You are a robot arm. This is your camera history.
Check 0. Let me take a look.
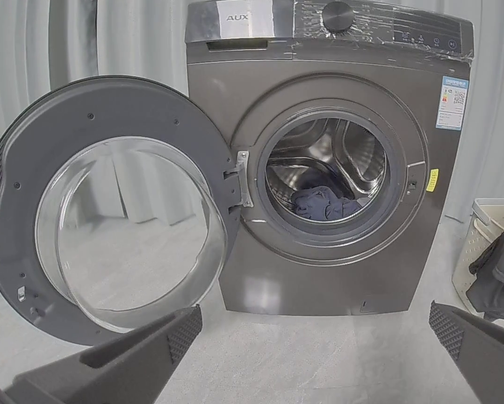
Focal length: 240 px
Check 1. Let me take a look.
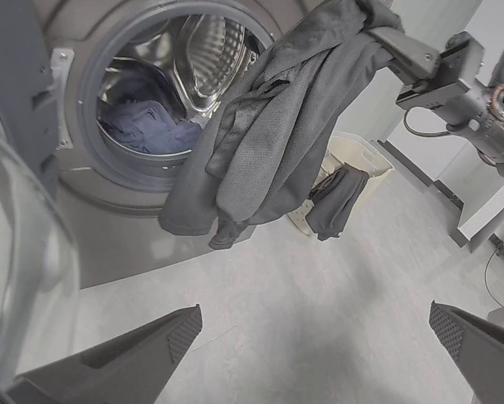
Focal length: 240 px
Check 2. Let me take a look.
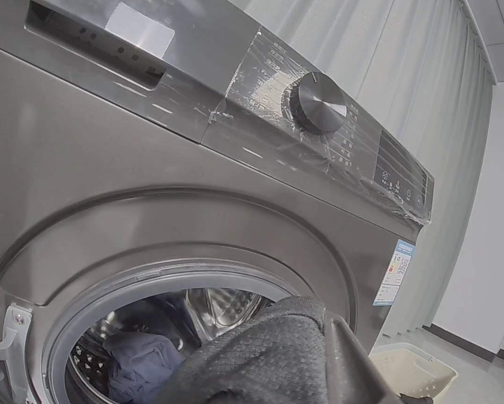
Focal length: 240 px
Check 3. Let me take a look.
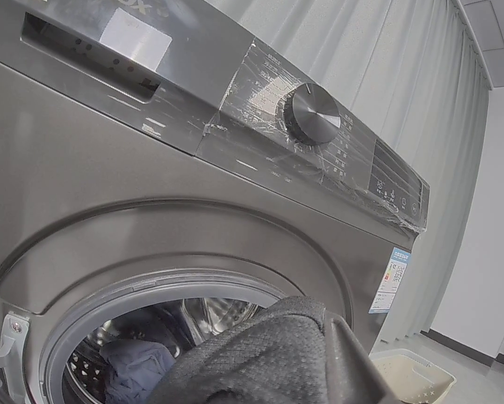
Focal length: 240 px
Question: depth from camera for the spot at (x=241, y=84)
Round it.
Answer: Approximately 19 cm.

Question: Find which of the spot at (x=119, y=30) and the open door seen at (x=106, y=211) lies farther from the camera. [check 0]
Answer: The open door seen at (x=106, y=211).

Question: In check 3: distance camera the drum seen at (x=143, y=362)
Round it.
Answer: Approximately 41 cm.

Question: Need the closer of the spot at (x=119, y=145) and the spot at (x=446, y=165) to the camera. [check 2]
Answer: The spot at (x=119, y=145).

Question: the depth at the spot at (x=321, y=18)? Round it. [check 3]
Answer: Approximately 79 cm.

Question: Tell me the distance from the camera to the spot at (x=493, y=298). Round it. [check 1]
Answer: Approximately 110 cm.

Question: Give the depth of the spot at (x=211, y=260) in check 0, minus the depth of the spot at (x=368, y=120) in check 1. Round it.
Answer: -141 cm.

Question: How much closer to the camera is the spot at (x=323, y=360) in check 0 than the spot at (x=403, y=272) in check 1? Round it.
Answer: 41 cm.

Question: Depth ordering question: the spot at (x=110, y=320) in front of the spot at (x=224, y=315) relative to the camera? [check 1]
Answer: Yes.

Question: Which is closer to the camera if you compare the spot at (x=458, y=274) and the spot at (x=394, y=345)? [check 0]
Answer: The spot at (x=394, y=345).

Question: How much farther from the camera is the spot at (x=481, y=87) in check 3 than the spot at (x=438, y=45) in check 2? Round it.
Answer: 54 cm.

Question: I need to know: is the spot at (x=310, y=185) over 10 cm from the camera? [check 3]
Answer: Yes.

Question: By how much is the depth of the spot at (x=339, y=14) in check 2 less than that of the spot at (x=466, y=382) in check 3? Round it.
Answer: 21 cm.

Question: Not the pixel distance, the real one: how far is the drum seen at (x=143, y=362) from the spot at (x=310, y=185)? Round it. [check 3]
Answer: Approximately 46 cm.

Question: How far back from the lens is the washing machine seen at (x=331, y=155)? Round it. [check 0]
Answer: Approximately 76 cm.

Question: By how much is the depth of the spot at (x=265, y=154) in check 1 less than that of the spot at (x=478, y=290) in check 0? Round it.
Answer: 28 cm.

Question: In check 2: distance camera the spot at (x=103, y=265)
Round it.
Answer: Approximately 19 cm.

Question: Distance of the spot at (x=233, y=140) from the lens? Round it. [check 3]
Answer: Approximately 20 cm.

